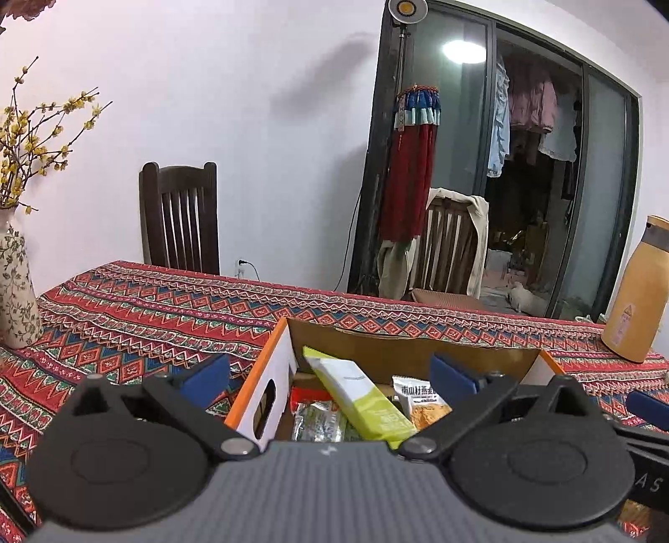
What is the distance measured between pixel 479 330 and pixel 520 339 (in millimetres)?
88

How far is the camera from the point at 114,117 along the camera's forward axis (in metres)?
0.50

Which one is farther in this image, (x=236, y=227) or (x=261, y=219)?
(x=261, y=219)

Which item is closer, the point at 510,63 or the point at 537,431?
the point at 537,431

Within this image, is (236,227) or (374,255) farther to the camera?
(374,255)

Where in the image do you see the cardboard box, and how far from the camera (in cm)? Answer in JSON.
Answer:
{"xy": [368, 344], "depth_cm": 33.8}

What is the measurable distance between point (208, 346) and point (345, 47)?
6.047 feet

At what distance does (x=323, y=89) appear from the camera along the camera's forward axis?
157.6 centimetres

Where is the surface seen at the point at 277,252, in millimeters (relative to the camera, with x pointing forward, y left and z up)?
(1876, 323, 161)

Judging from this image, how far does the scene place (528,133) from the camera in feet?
7.88

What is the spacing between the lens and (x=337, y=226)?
185.3 centimetres

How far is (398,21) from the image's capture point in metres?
1.09

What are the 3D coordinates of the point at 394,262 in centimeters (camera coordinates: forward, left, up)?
(152.9, -32.0, 8.2)

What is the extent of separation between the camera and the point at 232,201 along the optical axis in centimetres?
134.1

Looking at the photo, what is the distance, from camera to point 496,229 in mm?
3314

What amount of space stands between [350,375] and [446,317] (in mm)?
331

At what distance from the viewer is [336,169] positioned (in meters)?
1.74

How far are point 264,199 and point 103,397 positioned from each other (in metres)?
1.80
